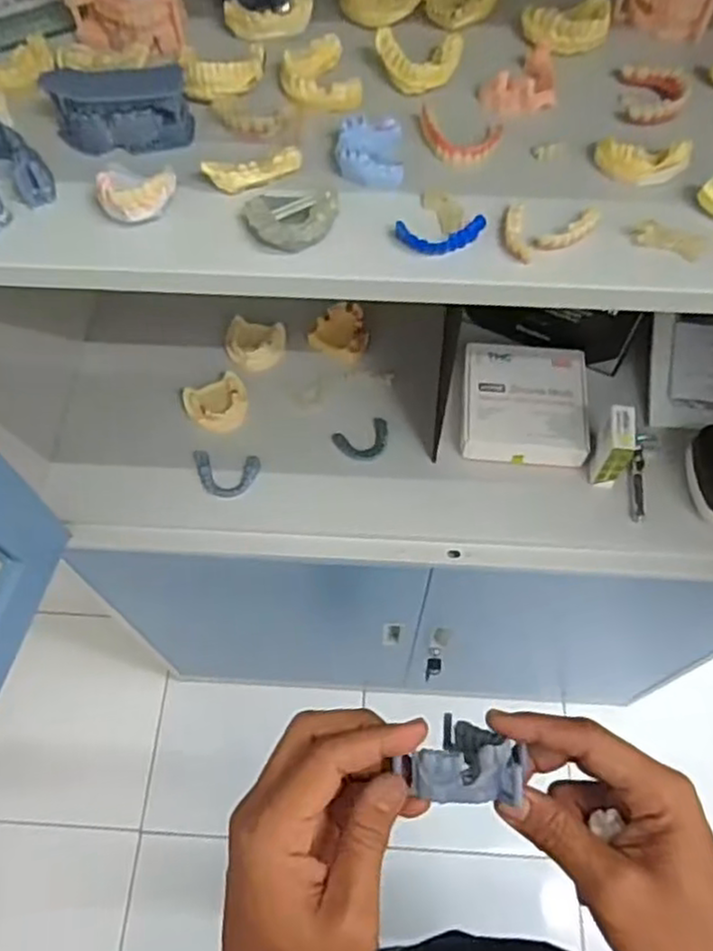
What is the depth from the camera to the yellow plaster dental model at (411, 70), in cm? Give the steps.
Opposite edges: (374, 47), (463, 47)
Real span across the line of sight ≈ 6.5 cm
Span in the image = 463 − 374 = 89 px
Focal length ≈ 720 px
Distance from the camera = focal length × real span ÷ span in the image = 720 × 6.5 ÷ 89 = 52.6 cm
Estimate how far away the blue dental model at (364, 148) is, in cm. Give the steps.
Opposite edges: (367, 118), (367, 187)
Real span across the line of sight ≈ 4.7 cm
Span in the image = 187 − 118 = 69 px
Distance from the camera = focal length × real span ÷ span in the image = 720 × 4.7 ÷ 69 = 49.0 cm
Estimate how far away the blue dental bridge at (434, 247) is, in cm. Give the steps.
Opposite edges: (394, 236), (484, 229)
Real span across the line of sight ≈ 5.7 cm
Span in the image = √((484 − 394)² + (236 − 229)²) = 90 px
Distance from the camera = focal length × real span ÷ span in the image = 720 × 5.7 ÷ 90 = 45.6 cm
